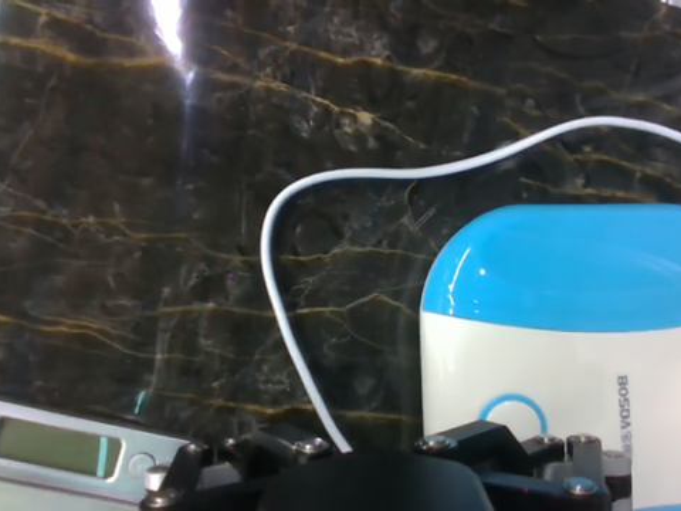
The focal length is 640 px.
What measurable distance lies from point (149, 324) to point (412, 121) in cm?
13.3

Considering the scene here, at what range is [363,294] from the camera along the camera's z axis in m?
0.262

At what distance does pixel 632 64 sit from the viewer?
0.951 feet

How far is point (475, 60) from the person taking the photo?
0.276 meters

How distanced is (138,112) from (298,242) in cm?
7.8

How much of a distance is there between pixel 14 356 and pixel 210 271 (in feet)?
0.242

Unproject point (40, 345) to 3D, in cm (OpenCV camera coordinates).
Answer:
(-10.8, 3.3, 24.2)

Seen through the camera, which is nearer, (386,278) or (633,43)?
(386,278)

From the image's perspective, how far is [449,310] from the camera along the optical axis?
0.247 meters

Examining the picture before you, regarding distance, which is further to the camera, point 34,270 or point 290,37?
point 290,37

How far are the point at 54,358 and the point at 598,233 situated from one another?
0.705 feet

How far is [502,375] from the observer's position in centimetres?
24.3

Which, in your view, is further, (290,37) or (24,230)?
(290,37)

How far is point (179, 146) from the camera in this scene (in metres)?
0.254

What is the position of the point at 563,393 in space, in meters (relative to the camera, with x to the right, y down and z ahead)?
(0.086, 0.053, 0.242)

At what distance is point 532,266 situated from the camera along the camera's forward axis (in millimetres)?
251

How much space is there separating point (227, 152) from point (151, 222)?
40 millimetres

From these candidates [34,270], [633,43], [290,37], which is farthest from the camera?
[633,43]

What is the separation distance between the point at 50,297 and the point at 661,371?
0.234 meters

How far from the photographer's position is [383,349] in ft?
0.860

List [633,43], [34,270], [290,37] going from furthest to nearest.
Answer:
[633,43], [290,37], [34,270]

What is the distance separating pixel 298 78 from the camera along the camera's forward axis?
0.864ft

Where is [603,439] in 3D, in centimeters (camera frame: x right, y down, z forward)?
(10.1, 7.1, 24.2)
